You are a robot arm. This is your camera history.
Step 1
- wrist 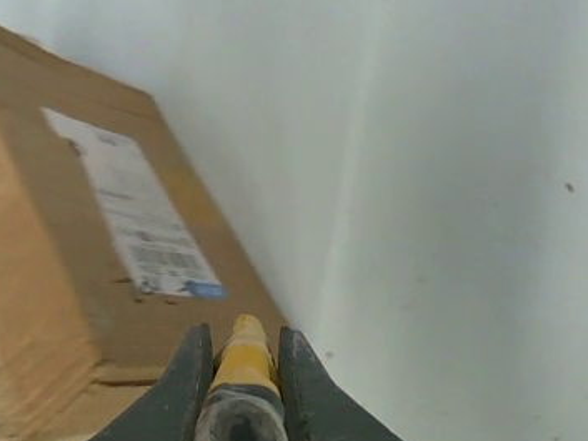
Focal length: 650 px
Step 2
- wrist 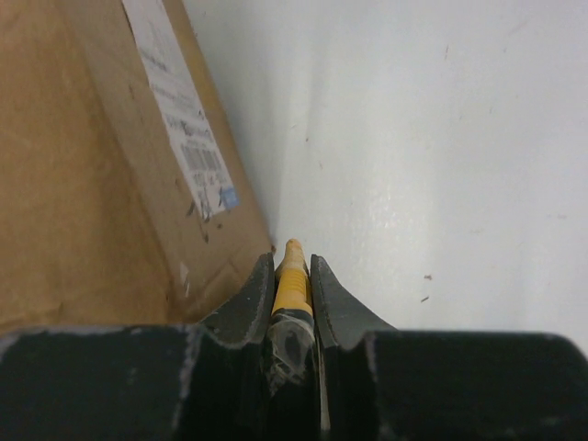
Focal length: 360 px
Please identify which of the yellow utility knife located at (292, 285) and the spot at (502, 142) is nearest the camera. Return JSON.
{"estimate": "yellow utility knife located at (292, 285)"}

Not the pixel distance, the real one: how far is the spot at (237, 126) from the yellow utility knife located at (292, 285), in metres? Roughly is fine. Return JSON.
{"estimate_m": 0.18}

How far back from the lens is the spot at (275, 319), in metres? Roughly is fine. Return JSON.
{"estimate_m": 0.09}

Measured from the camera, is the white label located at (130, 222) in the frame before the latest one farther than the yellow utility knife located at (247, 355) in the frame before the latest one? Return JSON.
{"estimate": true}

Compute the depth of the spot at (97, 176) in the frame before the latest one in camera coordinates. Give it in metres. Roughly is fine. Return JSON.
{"estimate_m": 0.34}

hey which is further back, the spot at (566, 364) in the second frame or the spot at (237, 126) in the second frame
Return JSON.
{"estimate": "spot at (237, 126) in the second frame"}

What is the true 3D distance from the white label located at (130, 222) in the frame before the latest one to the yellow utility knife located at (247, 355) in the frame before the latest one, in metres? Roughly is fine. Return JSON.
{"estimate_m": 0.23}

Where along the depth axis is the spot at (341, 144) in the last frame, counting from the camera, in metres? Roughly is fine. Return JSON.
{"estimate_m": 0.26}

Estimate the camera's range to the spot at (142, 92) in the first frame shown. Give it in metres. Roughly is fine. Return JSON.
{"estimate_m": 0.49}

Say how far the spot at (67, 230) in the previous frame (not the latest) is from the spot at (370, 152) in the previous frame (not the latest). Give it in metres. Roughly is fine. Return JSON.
{"estimate_m": 0.19}

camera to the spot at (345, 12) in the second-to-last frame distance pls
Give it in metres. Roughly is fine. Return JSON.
{"estimate_m": 0.42}

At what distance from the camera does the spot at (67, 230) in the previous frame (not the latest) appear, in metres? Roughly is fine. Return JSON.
{"estimate_m": 0.28}

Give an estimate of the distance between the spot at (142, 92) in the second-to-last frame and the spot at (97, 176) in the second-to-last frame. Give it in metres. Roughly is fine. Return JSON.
{"estimate_m": 0.16}

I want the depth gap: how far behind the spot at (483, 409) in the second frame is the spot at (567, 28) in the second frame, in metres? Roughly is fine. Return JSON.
{"estimate_m": 0.22}

